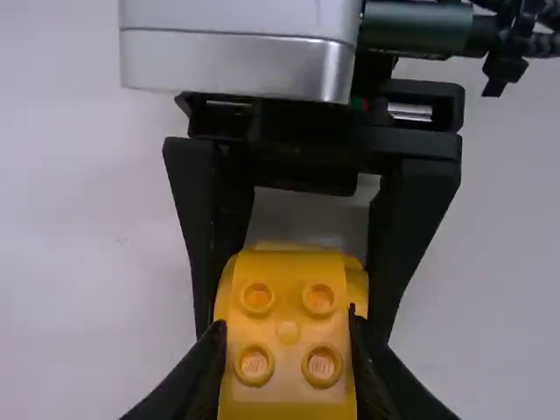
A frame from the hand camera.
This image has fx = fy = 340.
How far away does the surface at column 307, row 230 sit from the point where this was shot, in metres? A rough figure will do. 0.17 metres
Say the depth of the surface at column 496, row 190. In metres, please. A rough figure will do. 0.18 metres
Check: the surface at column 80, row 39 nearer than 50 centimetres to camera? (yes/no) Yes
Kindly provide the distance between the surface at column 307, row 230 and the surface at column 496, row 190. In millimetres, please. 103 millimetres
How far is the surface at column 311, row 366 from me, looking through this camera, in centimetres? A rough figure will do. 9 centimetres
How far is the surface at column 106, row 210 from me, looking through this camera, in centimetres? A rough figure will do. 19 centimetres
